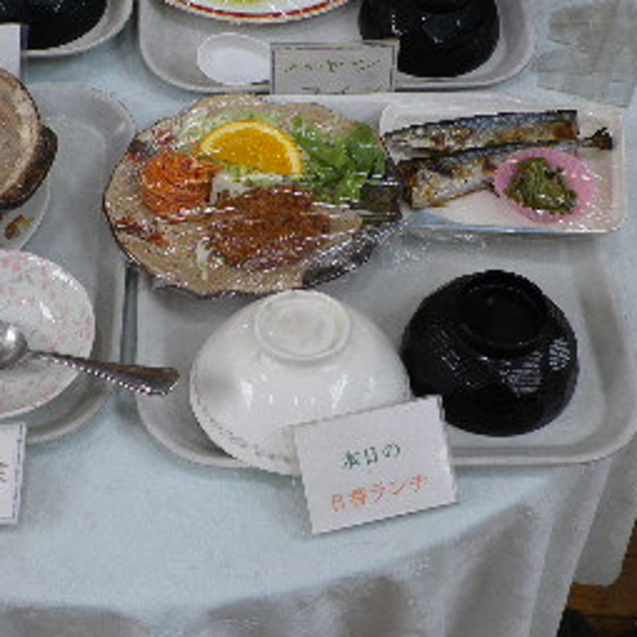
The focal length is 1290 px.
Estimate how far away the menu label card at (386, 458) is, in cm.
78.9
